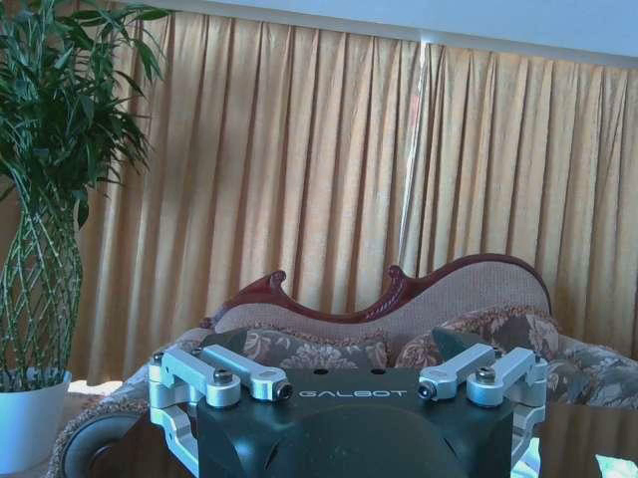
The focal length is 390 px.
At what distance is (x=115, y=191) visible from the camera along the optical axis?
2325 mm

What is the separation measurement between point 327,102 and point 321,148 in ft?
0.96

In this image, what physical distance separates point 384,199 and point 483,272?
0.77 metres

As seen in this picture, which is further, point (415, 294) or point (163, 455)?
point (415, 294)

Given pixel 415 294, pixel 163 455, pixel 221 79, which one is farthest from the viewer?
pixel 221 79

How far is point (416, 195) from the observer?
2.45m

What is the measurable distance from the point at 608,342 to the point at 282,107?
101.06 inches

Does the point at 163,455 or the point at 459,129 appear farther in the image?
the point at 459,129

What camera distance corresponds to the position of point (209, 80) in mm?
2370

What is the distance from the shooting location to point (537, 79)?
8.248 ft

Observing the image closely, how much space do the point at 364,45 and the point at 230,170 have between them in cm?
113.7

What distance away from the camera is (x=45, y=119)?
1.55m

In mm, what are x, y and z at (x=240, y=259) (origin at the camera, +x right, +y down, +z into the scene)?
(-489, 93, 2415)

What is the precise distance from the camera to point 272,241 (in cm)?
240.9

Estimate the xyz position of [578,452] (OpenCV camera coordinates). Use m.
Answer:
(0.355, 0.287, 0.535)

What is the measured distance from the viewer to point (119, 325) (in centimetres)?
233.9

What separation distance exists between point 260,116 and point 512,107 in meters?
1.61

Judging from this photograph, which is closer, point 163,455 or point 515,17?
point 163,455

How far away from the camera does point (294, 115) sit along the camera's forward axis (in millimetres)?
2406

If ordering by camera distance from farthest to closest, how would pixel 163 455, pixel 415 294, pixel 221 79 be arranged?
pixel 221 79 → pixel 415 294 → pixel 163 455

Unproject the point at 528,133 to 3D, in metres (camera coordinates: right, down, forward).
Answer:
(1.345, -0.713, 2.517)

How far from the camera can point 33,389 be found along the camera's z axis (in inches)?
65.82

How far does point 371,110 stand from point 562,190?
135.2cm
